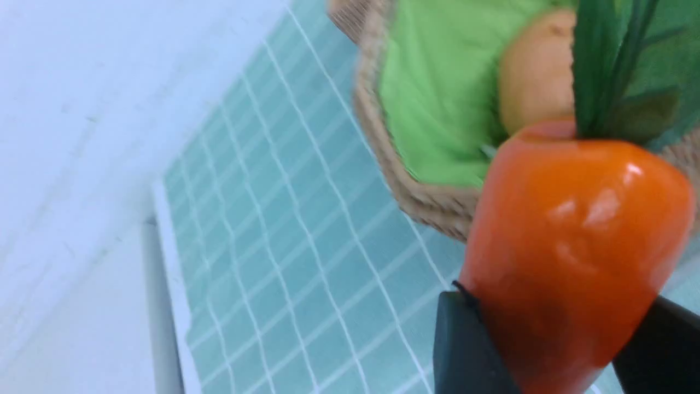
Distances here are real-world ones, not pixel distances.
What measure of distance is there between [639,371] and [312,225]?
354 mm

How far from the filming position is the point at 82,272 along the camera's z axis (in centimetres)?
73.8

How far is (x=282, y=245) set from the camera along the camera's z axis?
1.517 ft

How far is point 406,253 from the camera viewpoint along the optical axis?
1.206 feet

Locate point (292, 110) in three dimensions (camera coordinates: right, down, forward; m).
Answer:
(-0.063, -0.096, 0.509)

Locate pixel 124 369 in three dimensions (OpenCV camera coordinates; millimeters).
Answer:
(-269, 196, 585)

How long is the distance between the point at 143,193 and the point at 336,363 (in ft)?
1.385

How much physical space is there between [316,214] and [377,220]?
7.1 centimetres

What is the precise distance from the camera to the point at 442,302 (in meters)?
0.110

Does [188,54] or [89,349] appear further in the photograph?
[89,349]

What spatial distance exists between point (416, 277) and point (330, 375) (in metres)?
0.105

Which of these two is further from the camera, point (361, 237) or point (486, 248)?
point (361, 237)

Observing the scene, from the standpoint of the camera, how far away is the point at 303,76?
1.676 ft

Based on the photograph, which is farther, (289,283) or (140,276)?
(140,276)

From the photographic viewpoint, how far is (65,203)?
64.4cm

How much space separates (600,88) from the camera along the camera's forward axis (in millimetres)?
82

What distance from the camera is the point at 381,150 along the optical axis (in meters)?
0.252
